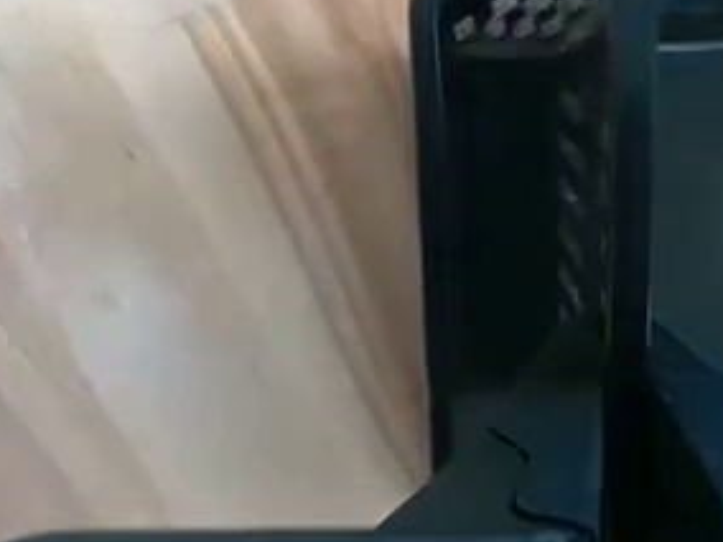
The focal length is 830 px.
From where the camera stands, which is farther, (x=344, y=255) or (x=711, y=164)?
(x=344, y=255)

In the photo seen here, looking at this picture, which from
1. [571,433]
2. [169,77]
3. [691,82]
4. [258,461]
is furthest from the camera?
[258,461]

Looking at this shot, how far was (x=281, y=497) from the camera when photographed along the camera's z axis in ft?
0.706

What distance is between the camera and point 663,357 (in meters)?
0.087

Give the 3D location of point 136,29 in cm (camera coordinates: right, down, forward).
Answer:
(-4.6, -5.1, 18.1)

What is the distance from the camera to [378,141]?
19.7cm

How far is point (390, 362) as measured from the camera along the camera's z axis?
213 millimetres

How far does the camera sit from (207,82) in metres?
0.186

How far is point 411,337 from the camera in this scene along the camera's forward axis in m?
0.212

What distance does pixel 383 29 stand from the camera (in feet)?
0.624

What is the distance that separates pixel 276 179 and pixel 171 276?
31mm

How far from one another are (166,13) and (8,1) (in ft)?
0.094

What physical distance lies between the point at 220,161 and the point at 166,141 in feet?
0.038

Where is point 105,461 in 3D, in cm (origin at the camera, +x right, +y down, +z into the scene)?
(-5.6, 4.3, 20.4)

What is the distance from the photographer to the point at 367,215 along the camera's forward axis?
201 mm

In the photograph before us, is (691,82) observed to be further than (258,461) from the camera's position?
No

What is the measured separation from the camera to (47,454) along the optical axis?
0.200m

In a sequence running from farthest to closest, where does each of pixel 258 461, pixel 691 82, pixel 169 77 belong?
pixel 258 461 > pixel 169 77 > pixel 691 82

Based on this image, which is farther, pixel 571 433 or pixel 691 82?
pixel 691 82

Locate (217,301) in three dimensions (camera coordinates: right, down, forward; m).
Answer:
(-0.032, 0.007, 0.199)

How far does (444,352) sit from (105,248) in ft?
0.250

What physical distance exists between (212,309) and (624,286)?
0.130 m

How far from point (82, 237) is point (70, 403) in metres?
0.037
